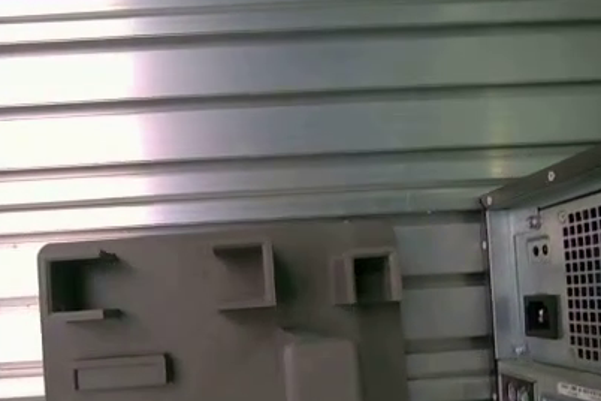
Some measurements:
1. From this vantage point, how far off is the grey holder block near column 367, row 277, in cm?
Around 35.1 cm
2. Before I do anything, I need to know how wide the grey holder block near column 367, row 277 is. [cm]
Around 3.8 cm
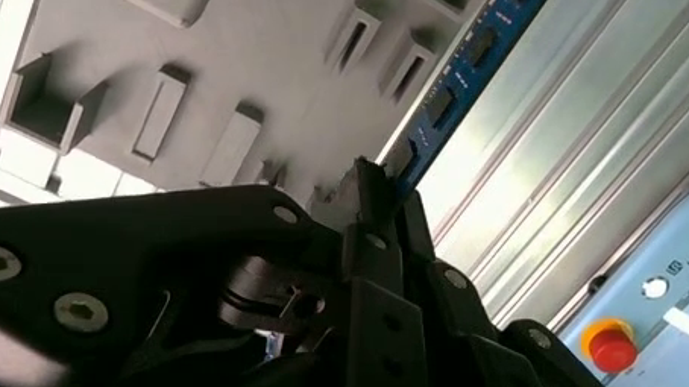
3. From this vantage point, how far off is the red button, in cm?
Around 39.5 cm
4. Before I do anything, I need to know how wide the red button is. [cm]
Around 2.5 cm
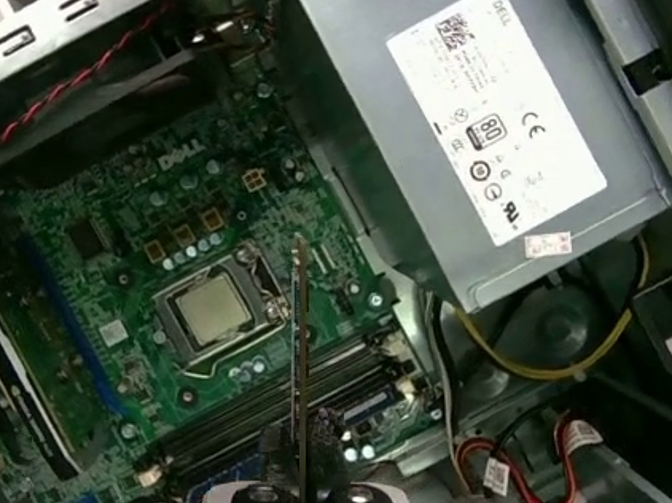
5. From this vantage point, how far off is the printed white sticker near column 481, row 86, in cm?
Around 20.8 cm
6. Before I do anything, I need to know how wide the printed white sticker near column 481, row 86 is. [cm]
Around 4.2 cm
